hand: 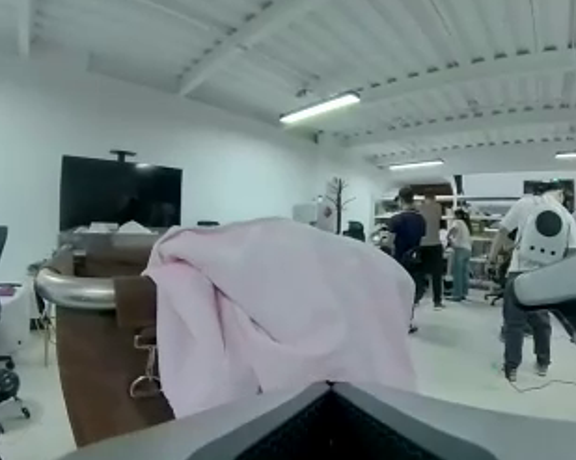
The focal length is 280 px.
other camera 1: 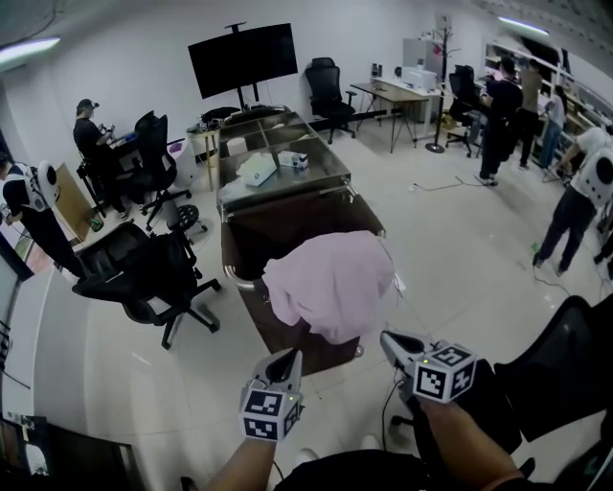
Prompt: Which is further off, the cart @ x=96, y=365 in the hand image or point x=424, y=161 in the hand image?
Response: The more distant is point x=424, y=161 in the hand image.

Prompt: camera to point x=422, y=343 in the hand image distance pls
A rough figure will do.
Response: Looks like 2.4 m.

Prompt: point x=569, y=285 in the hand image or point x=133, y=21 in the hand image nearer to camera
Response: Looks like point x=569, y=285 in the hand image.

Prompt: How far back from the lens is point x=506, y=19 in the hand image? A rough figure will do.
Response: 1.6 m from the camera.

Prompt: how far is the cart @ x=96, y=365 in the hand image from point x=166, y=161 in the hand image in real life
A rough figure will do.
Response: My estimate is 3.5 m.

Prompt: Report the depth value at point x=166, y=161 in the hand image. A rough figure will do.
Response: 3.3 m, roughly.

